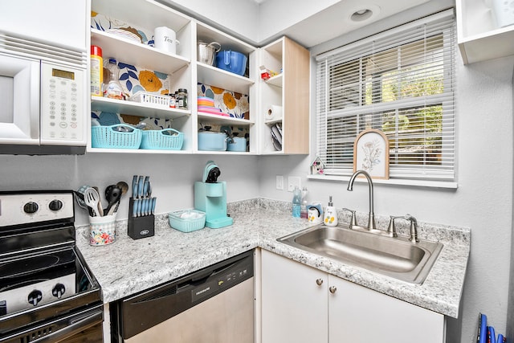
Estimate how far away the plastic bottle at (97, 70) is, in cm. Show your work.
Opposite edges: (96, 45), (96, 96)
Actual size: about 23.2 cm
Size in the image = 96 - 45 = 51 px
Focal length: about 240 px
Distance = focal length * actual size / size in the image = 240 * 23.2 / 51 = 109.2 cm
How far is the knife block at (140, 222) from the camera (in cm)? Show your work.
Opposite edges: (135, 200), (135, 239)
Actual size: about 22.1 cm
Size in the image = 239 - 200 = 39 px
Distance = focal length * actual size / size in the image = 240 * 22.1 / 39 = 136.0 cm
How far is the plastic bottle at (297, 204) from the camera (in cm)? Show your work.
Opposite edges: (297, 186), (295, 217)
Actual size: about 23.6 cm
Size in the image = sqrt((297 - 295)^2 + (217 - 186)^2) = 31 px
Distance = focal length * actual size / size in the image = 240 * 23.6 / 31 = 182.7 cm
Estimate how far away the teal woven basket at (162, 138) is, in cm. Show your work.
Opposite edges: (141, 139), (184, 139)
Actual size: about 22.8 cm
Size in the image = 184 - 141 = 43 px
Distance = focal length * actual size / size in the image = 240 * 22.8 / 43 = 127.3 cm
